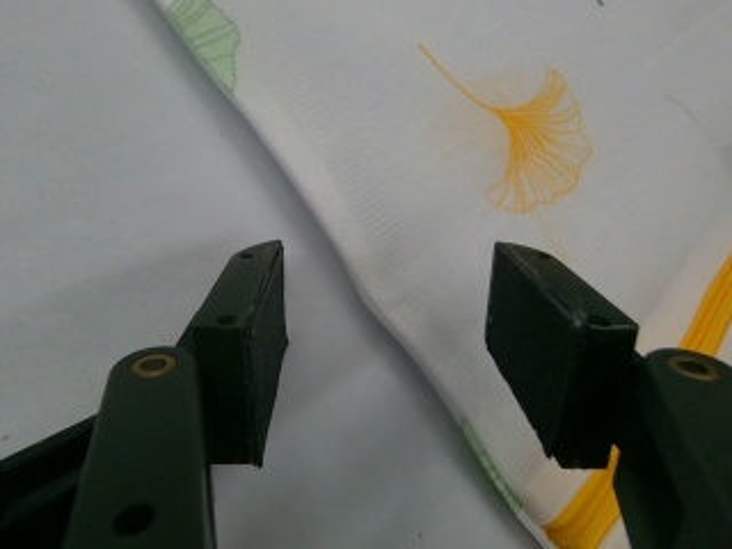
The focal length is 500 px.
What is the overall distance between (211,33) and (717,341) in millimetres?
171

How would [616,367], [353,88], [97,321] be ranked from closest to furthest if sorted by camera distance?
[616,367] < [97,321] < [353,88]

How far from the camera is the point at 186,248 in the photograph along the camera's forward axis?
108 millimetres

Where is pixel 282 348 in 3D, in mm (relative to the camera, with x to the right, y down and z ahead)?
(-18, 15, 103)

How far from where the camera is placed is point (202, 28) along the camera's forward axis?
4.76 inches

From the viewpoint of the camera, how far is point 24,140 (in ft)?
0.330

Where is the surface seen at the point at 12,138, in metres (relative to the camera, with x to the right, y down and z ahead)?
(-0.074, -0.029, 0.100)

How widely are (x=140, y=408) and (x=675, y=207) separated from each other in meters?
0.173

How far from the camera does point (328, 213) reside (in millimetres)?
121

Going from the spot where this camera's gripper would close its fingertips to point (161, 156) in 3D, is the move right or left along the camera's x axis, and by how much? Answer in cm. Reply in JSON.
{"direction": "left", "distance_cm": 5.0}

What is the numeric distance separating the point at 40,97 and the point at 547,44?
14.8 centimetres

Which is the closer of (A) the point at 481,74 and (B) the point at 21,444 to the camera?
(B) the point at 21,444

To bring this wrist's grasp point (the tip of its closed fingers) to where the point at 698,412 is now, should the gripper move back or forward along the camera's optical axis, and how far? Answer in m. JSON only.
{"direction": "back", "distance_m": 0.049}

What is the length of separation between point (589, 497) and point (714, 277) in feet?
0.315

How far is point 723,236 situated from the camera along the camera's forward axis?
6.84 inches

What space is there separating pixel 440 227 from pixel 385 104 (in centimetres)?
3.7

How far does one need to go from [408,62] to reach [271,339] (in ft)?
0.315

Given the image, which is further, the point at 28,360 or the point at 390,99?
the point at 390,99

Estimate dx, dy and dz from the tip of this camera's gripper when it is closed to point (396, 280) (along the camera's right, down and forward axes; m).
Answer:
(0.004, -0.001, 0.012)

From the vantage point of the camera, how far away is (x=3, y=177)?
0.320 ft

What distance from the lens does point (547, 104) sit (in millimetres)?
158

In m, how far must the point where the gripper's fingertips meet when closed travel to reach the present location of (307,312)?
0.019

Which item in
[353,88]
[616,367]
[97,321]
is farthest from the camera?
[353,88]

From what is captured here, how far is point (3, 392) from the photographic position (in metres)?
0.089

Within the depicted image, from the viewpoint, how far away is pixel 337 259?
120 mm

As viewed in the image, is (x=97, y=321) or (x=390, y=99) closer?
(x=97, y=321)

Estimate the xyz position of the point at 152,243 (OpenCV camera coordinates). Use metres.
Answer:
(-0.046, -0.007, 0.105)
